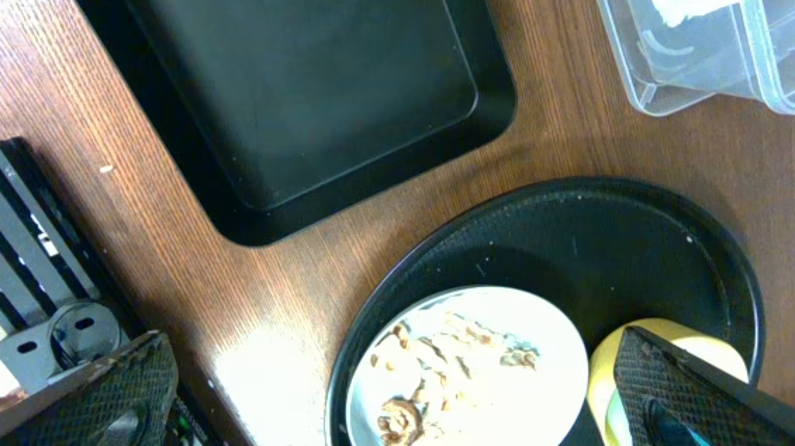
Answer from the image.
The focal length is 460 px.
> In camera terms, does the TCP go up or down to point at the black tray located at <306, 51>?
Go up.
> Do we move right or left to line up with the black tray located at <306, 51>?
Looks like left.
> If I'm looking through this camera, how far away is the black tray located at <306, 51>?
I'd say 0.28m.
